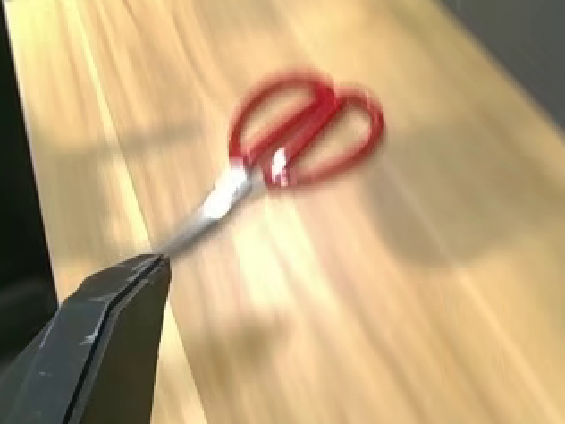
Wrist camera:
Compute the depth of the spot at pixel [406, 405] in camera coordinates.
about 30.3 cm
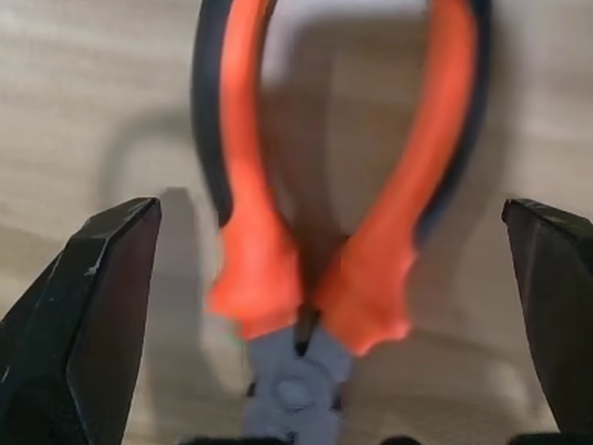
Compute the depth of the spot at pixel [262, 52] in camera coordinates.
about 12.4 cm
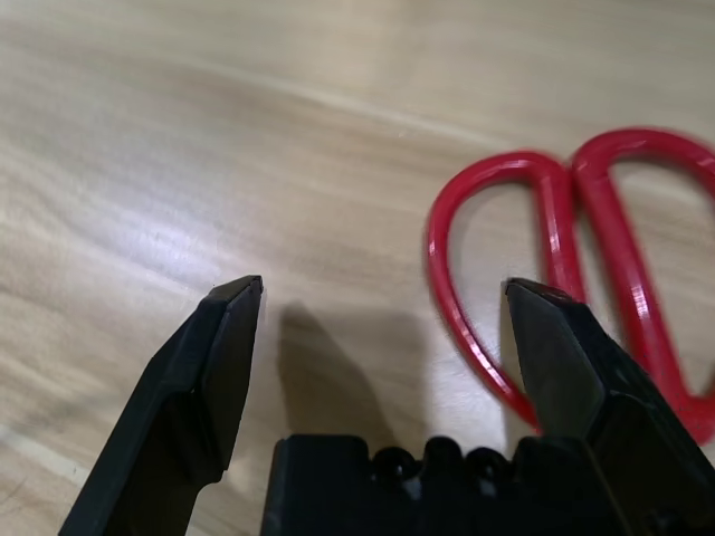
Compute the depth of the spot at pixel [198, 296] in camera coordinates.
about 14.0 cm
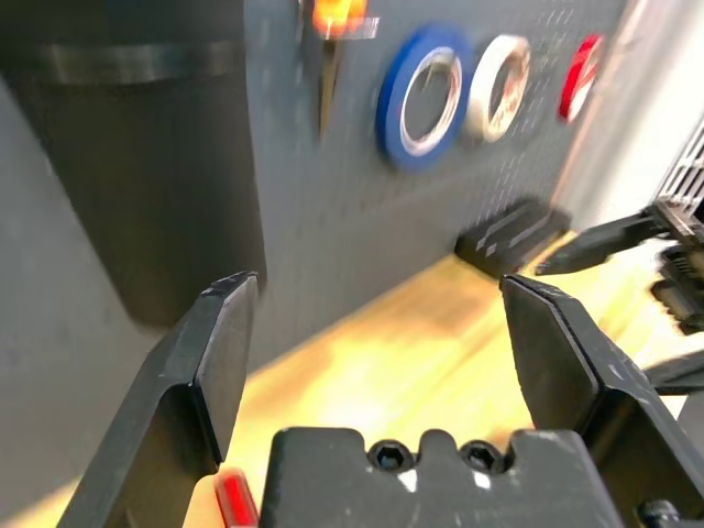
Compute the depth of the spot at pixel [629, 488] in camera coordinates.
about 7.2 cm
